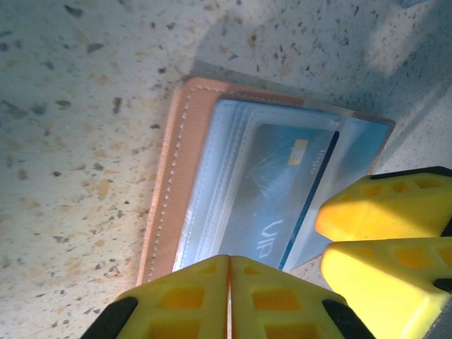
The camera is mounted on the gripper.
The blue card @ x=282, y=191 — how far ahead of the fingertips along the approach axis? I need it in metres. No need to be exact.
0.03 m or so.

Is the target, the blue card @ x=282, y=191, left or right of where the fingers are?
For the blue card @ x=282, y=191, it's right.

